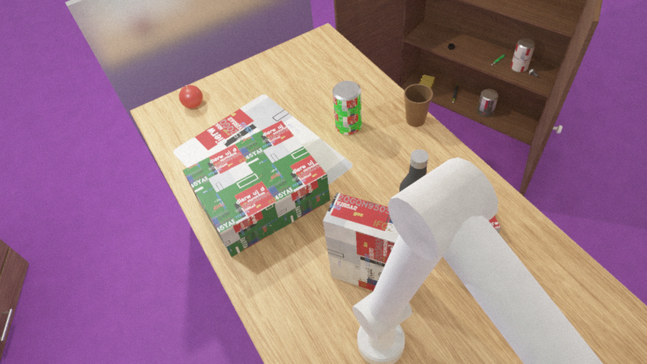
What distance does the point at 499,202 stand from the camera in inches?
40.32

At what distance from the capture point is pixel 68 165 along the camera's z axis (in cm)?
222.3

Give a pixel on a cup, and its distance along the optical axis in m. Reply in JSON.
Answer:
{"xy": [417, 110], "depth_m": 1.119}

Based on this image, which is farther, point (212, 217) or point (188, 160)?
point (188, 160)

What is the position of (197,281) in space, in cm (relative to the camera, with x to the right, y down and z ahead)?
(-47.4, 37.4, 181.0)

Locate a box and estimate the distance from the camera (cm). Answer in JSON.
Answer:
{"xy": [258, 186], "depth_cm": 98.0}

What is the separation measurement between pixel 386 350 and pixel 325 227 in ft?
0.782

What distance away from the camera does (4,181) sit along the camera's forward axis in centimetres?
219.6

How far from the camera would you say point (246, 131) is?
121.1 cm

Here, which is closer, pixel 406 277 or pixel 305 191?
pixel 406 277

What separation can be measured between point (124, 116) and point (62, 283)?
0.898m

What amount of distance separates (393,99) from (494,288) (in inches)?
35.98

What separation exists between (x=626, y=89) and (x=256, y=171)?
2.008 metres

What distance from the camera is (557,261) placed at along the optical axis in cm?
93.3

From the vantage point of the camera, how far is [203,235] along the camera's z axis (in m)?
1.034

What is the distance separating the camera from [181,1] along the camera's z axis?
4.257 feet

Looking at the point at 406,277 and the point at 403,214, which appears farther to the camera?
the point at 406,277

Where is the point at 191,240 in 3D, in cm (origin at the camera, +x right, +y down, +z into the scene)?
(-52.6, 23.5, 192.1)

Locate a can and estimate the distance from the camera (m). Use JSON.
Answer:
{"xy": [347, 107], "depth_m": 1.097}

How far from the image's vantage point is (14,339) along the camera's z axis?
1.728 m
